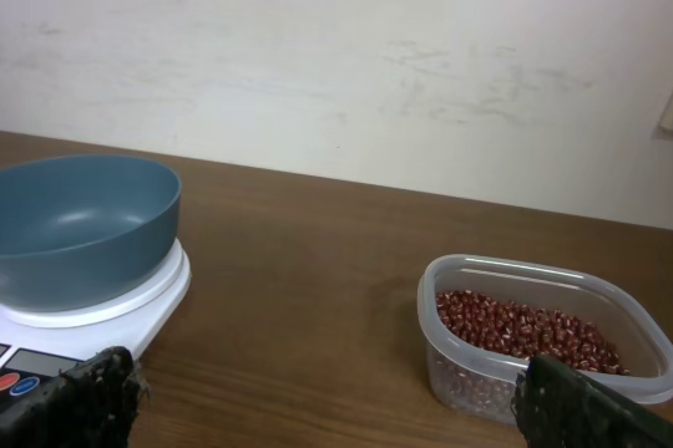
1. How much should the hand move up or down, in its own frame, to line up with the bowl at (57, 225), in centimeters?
Move 8.5 cm down.
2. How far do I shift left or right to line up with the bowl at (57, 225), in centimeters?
Close to 25.6 cm to the left.
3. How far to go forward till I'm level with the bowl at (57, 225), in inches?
10.3 in in the pointing direction.
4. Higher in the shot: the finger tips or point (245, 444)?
The finger tips are higher in the shot.
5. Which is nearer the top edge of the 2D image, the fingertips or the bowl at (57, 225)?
The bowl at (57, 225) is nearer the top of the 2D image than the fingertips.
